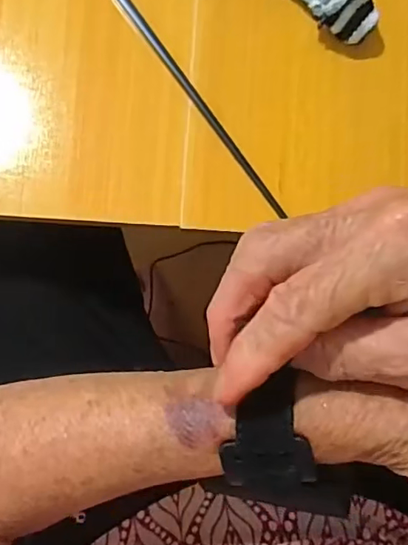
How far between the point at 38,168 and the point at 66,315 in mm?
121

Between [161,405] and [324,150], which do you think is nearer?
[161,405]

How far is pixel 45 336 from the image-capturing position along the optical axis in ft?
1.350

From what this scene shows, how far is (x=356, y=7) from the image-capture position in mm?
352

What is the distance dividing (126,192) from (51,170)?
0.053 metres

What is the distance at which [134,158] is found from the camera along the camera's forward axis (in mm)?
356

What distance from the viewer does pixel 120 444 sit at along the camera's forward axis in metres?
0.205

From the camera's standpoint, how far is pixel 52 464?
206 millimetres

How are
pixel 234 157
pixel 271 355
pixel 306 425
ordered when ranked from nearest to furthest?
pixel 271 355 < pixel 306 425 < pixel 234 157

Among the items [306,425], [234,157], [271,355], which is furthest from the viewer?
[234,157]

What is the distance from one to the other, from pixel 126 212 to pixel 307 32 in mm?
172

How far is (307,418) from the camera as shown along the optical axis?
0.196 m

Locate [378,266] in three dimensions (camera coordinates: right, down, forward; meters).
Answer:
(0.052, -0.001, 0.164)

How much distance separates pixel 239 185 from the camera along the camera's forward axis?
0.354 meters

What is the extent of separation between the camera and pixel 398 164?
36.2cm

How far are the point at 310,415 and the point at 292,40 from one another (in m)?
0.271

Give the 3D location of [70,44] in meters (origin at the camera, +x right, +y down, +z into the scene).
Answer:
(-0.093, -0.156, 0.367)

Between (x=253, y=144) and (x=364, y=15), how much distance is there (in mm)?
105

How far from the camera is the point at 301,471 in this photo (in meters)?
0.203

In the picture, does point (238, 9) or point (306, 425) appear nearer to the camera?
point (306, 425)

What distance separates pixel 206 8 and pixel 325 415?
0.295 meters

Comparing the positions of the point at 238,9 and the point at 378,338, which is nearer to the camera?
the point at 378,338

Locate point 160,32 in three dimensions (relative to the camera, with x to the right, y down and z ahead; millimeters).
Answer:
(-30, -162, 367)
